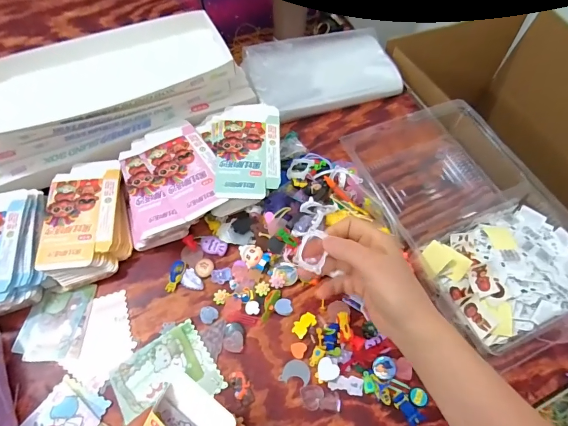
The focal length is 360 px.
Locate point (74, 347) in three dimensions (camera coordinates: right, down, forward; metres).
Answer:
(-0.237, 0.152, 0.411)

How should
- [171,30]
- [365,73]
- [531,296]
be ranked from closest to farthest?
[531,296]
[171,30]
[365,73]

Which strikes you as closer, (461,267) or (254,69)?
(461,267)

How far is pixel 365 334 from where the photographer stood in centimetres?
41.8

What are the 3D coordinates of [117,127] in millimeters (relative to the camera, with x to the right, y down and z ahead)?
(-230, -117, 500)

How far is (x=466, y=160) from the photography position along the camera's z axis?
555mm

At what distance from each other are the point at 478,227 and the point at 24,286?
1.819ft

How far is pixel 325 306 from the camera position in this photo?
0.439 meters

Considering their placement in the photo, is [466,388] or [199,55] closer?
[466,388]

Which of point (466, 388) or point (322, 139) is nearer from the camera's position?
point (466, 388)

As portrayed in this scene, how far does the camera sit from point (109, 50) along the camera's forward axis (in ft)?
1.788

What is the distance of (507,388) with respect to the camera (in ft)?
0.947

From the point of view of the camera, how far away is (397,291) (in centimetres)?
31.1

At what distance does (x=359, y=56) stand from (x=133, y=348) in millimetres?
569

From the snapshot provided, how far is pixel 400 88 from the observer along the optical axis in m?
0.609

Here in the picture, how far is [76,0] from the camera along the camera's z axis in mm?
759

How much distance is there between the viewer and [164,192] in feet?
1.488

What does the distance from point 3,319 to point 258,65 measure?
50.0 centimetres

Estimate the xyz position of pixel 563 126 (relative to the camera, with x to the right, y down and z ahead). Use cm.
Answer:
(59.3, -18.3, 77.0)

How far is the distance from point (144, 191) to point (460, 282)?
0.396m

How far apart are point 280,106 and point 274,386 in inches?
15.65

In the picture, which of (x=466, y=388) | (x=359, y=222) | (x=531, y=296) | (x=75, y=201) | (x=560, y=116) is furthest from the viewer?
(x=560, y=116)

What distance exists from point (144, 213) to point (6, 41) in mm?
533
